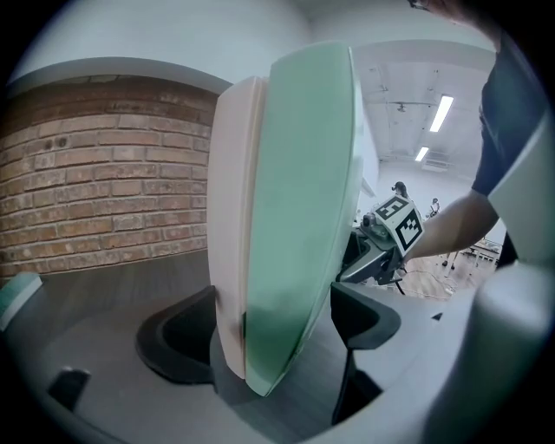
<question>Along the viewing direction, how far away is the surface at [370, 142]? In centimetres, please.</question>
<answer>Roughly 233.5 cm.</answer>
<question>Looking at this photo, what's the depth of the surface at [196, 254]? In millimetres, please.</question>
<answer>Roughly 490 mm.</answer>
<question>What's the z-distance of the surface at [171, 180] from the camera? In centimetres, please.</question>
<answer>Roughly 40.1 cm.</answer>
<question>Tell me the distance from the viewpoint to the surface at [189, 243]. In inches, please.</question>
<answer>Roughly 19.5 in.</answer>
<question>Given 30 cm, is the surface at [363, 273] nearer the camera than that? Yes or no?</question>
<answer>Yes.</answer>
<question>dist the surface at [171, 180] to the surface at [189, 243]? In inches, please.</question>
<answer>Roughly 10.3 in.</answer>
